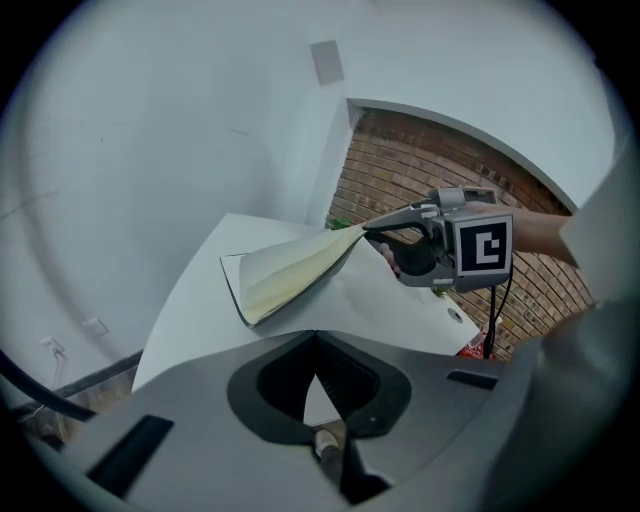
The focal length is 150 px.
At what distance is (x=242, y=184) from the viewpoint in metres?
0.584

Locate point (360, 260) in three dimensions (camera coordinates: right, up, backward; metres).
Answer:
(0.138, -0.018, -0.492)

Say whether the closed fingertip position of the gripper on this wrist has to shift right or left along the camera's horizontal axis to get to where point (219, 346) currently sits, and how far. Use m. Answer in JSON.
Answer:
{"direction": "left", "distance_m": 0.140}

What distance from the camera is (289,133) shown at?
0.618 meters

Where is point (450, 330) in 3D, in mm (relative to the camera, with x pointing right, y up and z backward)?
(353, -203, -304)

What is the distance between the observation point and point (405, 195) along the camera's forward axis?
69.7 centimetres

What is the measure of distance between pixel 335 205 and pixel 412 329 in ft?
2.678

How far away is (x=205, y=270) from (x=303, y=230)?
36.9 centimetres

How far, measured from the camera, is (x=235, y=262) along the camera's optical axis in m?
0.306

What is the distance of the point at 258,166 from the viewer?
59.8 centimetres

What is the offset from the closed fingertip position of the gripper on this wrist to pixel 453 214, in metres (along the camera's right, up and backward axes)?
(0.117, 0.091, -0.001)

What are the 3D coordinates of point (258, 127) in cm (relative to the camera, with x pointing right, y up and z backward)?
(-25.3, 53.6, -49.6)

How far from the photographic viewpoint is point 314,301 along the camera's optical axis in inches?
11.22

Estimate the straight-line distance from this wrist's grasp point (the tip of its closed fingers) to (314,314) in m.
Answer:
0.160

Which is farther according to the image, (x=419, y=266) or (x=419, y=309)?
(x=419, y=309)

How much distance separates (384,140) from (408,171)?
22.0 centimetres

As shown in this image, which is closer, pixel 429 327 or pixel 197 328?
pixel 197 328

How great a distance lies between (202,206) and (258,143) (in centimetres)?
35.3

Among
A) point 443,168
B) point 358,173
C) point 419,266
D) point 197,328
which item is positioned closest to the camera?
point 419,266

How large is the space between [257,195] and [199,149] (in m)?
0.329

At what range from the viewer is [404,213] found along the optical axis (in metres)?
0.176

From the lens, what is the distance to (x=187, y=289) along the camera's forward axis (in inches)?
8.22

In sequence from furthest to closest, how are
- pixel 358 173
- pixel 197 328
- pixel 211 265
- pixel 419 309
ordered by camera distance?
pixel 358 173 → pixel 419 309 → pixel 211 265 → pixel 197 328

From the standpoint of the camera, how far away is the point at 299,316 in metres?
0.247

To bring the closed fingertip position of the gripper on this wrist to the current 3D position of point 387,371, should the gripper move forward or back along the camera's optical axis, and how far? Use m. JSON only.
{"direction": "back", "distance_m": 0.060}

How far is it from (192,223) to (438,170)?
3.702 feet

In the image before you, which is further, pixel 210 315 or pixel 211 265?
pixel 211 265
